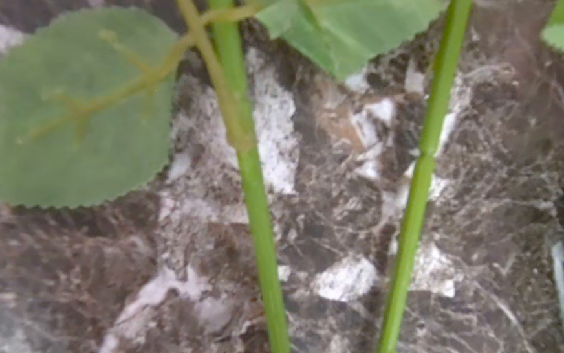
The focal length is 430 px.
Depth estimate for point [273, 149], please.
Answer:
From the lens, point [273, 149] is about 10.6cm away.
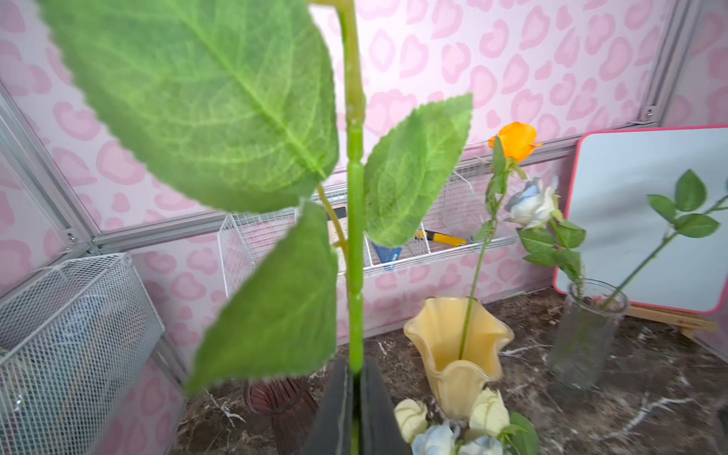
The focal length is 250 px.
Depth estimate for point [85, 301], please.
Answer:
From the lens, point [85, 301] is about 35.5cm away.
